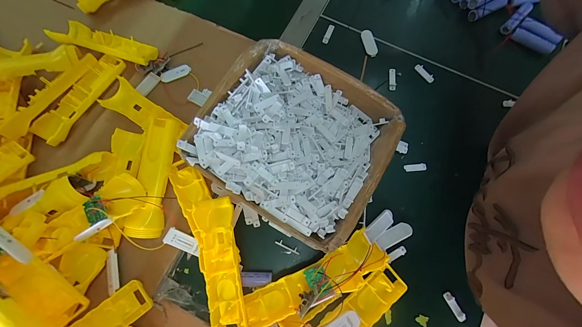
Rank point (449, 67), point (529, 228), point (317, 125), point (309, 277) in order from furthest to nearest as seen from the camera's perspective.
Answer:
1. point (449, 67)
2. point (317, 125)
3. point (309, 277)
4. point (529, 228)

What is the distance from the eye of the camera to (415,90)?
1.389 feet

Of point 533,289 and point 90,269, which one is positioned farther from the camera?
point 90,269

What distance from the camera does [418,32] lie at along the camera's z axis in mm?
450

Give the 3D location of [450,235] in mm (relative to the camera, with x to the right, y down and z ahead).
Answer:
(227, 102, 357)

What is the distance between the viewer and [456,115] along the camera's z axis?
43.6cm

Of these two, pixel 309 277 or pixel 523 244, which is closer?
pixel 523 244

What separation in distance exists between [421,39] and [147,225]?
534 millimetres

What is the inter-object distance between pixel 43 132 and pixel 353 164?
1.515 feet

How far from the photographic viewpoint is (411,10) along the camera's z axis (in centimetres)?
46.1

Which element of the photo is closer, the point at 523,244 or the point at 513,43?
the point at 523,244

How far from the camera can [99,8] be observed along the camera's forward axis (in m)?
0.438

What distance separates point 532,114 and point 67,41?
644 millimetres

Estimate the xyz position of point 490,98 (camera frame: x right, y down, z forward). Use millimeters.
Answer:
(326, -106, 409)

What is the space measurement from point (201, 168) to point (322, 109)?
0.184 meters

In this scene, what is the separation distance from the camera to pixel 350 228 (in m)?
0.285

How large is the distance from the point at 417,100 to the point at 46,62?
58.9cm

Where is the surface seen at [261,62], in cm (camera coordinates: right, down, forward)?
(-3.9, -13.4, 33.3)

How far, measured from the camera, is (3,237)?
0.846 feet

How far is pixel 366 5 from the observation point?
1.503 feet

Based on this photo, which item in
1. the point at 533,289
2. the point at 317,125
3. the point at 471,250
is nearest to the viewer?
the point at 533,289

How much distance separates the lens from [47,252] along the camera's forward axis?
12.18 inches

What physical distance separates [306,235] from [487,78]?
39.0 cm
